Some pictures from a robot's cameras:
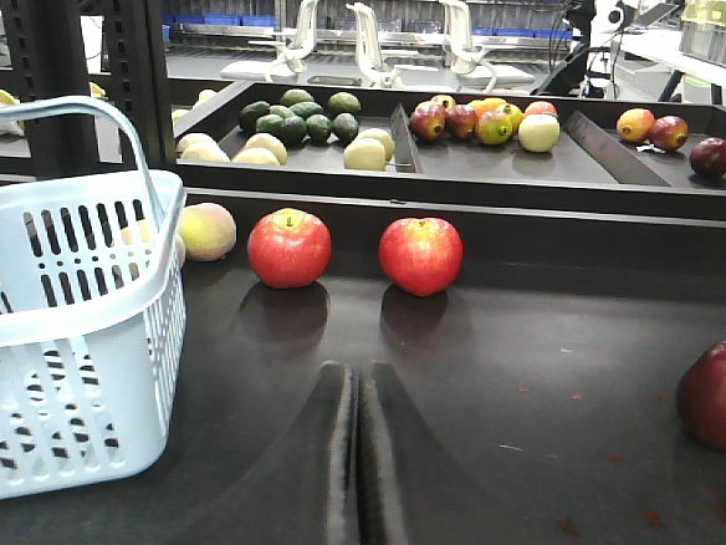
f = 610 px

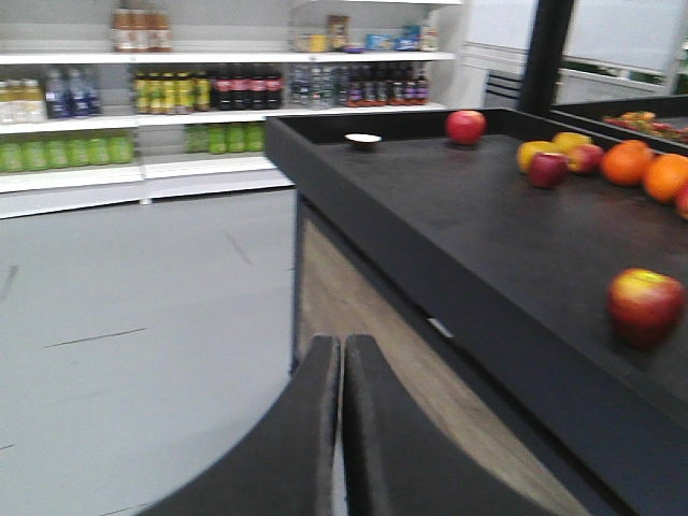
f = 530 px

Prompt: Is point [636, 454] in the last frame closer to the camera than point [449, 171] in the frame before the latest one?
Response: Yes

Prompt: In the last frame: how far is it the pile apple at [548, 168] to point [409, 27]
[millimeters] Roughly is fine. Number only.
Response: 2679

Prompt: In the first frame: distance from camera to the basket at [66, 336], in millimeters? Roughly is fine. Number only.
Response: 347

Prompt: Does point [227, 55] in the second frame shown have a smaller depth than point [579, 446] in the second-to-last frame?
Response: No

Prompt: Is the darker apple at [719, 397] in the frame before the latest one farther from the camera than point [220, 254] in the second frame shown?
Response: No

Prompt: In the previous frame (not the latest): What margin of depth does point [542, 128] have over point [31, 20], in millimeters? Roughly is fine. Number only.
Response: 503

